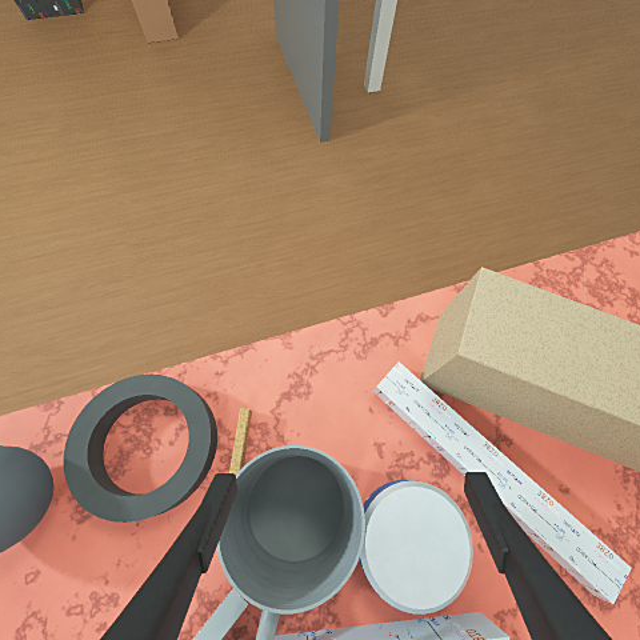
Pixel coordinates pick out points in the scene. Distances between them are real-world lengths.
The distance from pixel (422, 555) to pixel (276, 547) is 11 centimetres.
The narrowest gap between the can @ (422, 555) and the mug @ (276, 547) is 1 centimetre.
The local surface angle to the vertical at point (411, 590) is 90°.
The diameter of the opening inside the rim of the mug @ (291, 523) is 8 centimetres.
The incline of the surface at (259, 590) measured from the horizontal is 89°.
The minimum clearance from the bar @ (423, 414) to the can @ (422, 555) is 3 centimetres.
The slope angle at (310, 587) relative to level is 89°.
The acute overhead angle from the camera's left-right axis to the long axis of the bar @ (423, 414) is 44°.
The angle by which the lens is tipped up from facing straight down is 22°.
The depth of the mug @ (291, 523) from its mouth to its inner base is 9 centimetres.
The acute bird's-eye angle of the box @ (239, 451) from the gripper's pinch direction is 85°.
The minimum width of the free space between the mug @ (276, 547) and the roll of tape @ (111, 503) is 4 centimetres.
